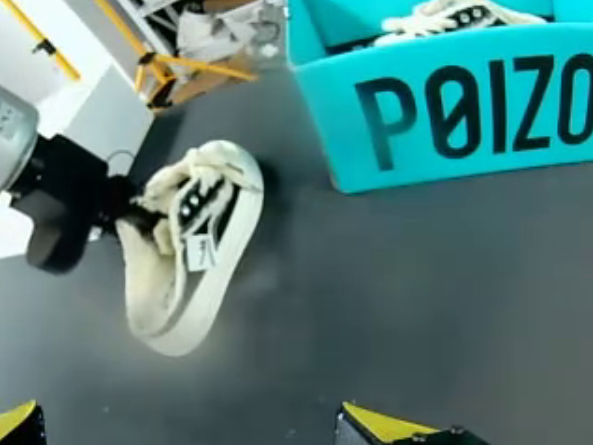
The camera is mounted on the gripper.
### Are the camera and the shoebox at <491, 111> separated by more than 22 cm?
Yes

### Find which of the point at <25, 305> and the point at <375, 217> lies farther from the camera.
The point at <25, 305>

### What is the range offset of the point at <188, 262> behind the point at <315, 382>? I need it in cm.
5.5 cm

### How far away from the viewer does the point at <141, 399> sit? I need it in cm.
34.0 cm

### Not the pixel distance, the real one: how far is the point at <315, 382> from the shoebox at <491, 111>? I need it in cm.
28.1 cm

### Seen from the camera, which is farther off, the point at <186, 399> or the point at <229, 255>?
The point at <229, 255>

### Could you tell me how far apart the point at <141, 399> and the point at <25, 305> really are? I need it in cm.
32.1 cm

